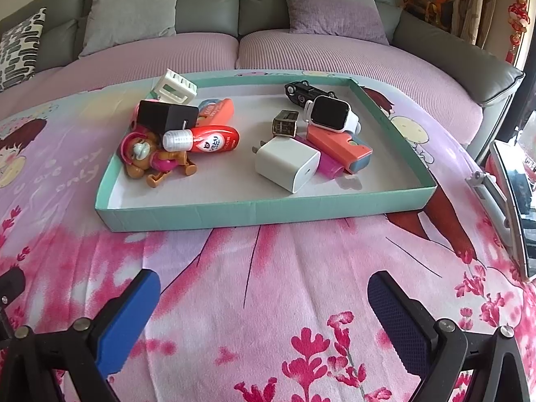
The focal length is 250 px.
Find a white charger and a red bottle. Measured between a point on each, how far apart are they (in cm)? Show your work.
White charger: pixel (285, 162), depth ≈ 20.0 cm
Red bottle: pixel (208, 141), depth ≈ 22.0 cm
Gap across the image ≈ 7.2 cm
Depth gap = 22.0 − 20.0 = 2.0 cm
Straight-line distance = √(gap across the image² + depth gap²) = √(7.2² + 2.0²) = 7.5 cm
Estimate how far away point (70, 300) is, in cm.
13.5
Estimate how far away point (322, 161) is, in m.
0.229
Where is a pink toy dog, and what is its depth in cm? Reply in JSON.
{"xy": [147, 159], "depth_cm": 21.3}
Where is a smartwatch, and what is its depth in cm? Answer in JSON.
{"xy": [330, 112], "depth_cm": 23.5}
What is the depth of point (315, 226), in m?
0.194
